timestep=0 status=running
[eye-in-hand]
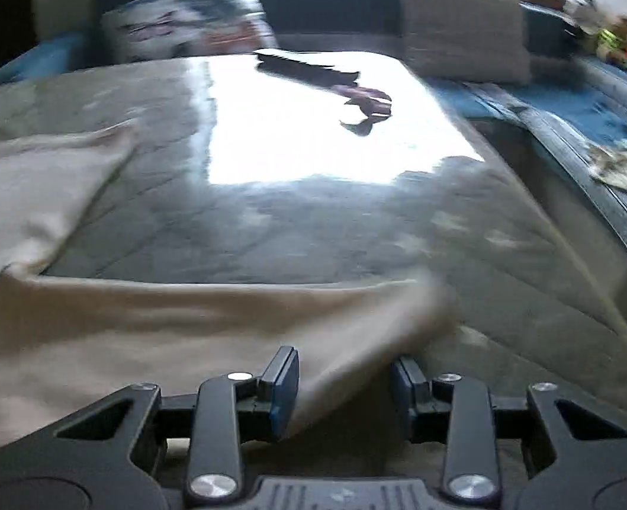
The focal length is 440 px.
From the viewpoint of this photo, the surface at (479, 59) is 168.3 cm away.
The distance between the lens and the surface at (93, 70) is 58.6 cm.
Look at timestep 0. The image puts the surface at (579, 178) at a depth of 111.1 cm.
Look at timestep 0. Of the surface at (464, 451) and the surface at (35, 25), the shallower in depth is the surface at (464, 451).
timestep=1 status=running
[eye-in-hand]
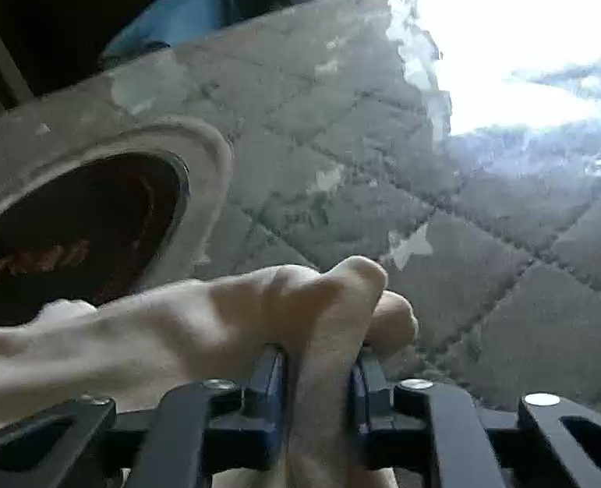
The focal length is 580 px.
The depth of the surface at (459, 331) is 18.7 cm.
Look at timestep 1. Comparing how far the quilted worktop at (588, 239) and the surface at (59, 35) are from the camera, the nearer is the quilted worktop at (588, 239).
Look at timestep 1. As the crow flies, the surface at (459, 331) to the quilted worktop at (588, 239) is 6.1 cm.
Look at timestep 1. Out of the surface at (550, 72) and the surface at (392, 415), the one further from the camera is the surface at (550, 72).
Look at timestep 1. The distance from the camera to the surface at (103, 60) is 133.5 cm.
